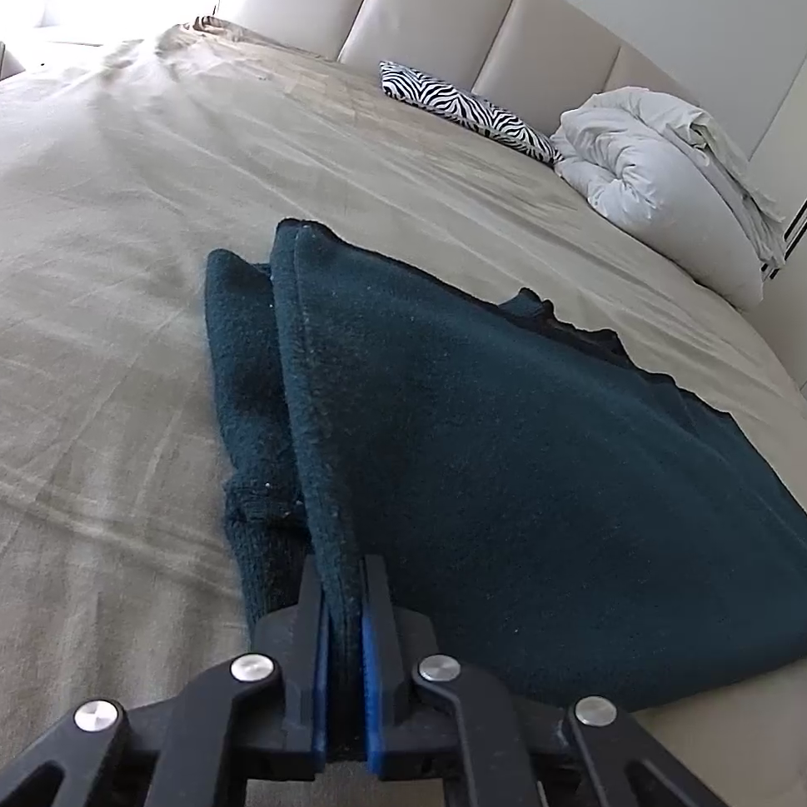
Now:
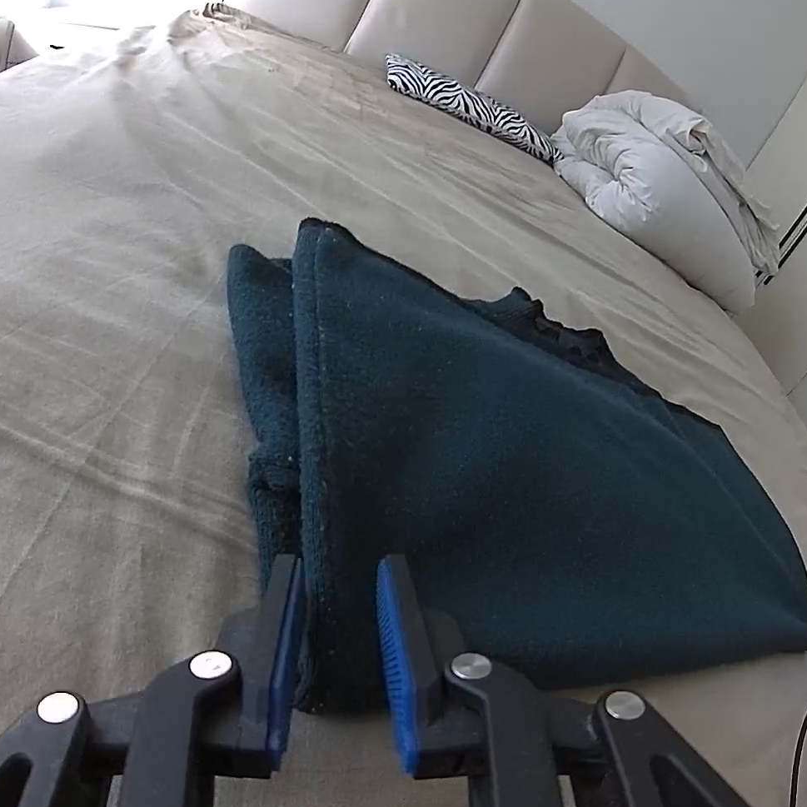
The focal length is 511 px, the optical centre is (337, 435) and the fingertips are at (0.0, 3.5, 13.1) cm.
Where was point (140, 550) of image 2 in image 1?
[96, 599]
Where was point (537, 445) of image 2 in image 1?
[547, 439]
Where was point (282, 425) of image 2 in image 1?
[259, 449]
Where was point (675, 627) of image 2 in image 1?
[703, 631]
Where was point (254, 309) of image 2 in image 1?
[232, 319]
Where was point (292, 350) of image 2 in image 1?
[273, 345]
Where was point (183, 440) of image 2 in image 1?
[149, 471]
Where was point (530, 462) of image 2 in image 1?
[541, 457]
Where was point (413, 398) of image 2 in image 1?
[410, 387]
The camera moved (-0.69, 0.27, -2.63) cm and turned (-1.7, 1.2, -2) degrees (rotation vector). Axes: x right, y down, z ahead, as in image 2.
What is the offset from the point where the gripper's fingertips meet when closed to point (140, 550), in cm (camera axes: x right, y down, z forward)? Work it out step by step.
Match in image 1: (96, 599)
Lens distortion: too large to triangulate
Depth ≈ 13.9 cm
Right of the camera ≈ -5.8 cm
Down from the camera ≈ 3.4 cm
From the fingertips = (right, down, depth) − fingertips = (-5.8, 3.4, 13.9) − (0.0, 3.5, 13.1) = (-5.8, -0.1, 0.8) cm
Between the fingers? no
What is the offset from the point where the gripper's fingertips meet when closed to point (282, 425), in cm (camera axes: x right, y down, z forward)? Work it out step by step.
Match in image 1: (259, 449)
Lens distortion: small
Corrected for the turn = (259, 449) rotated by (1.7, -1.2, 2) degrees = (248, 431)
Shift in x = 248 − 282 = -34 px
Pixels from centre = 248 − 337 = -89 px
Depth = (focal length × move right − pixels from centre × move ahead) / shift = (511 × (-0.69) − (-89) × (-2.63)) / (-34) = (-352.59 − 234.07) / (-34) = -586.66 / (-34) = 17.3 cm
Right of the camera = (x − centre x) × depth / focal length = (282 − 337) × 17.3 / 511 = -1.9 cm
Down from the camera = (y − centre y) × depth / focal length = (425 − 435) × 17.3 / 511 = -0.3 cm
From the fingertips = (right, down, depth) − fingertips = (-1.9, -0.3, 17.3) − (0.0, 3.5, 13.1) = (-1.9, -3.8, 4.2) cm
Between the fingers? no
